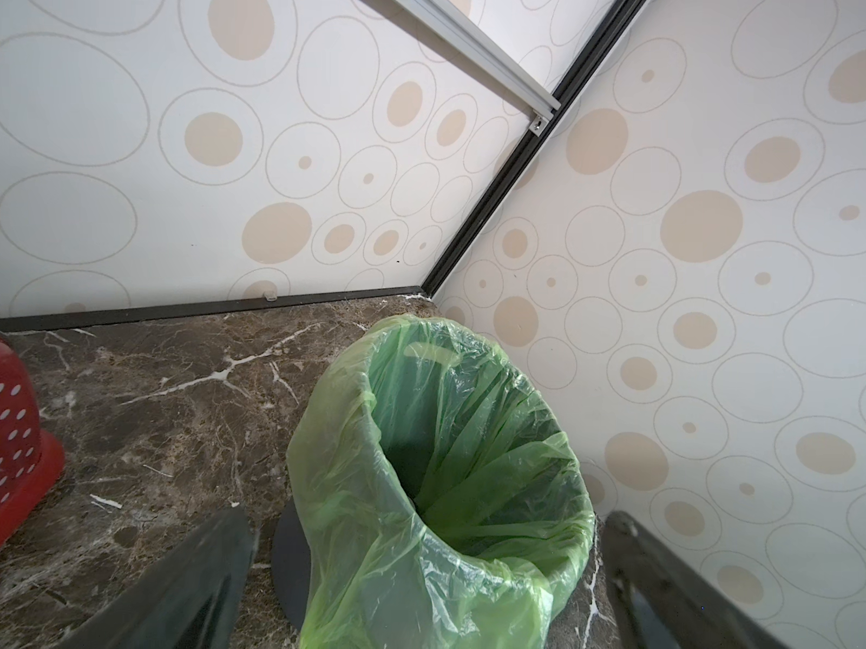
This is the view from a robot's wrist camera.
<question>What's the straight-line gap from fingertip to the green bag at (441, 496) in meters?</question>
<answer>0.318 m</answer>
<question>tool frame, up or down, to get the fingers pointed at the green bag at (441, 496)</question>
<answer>down</answer>
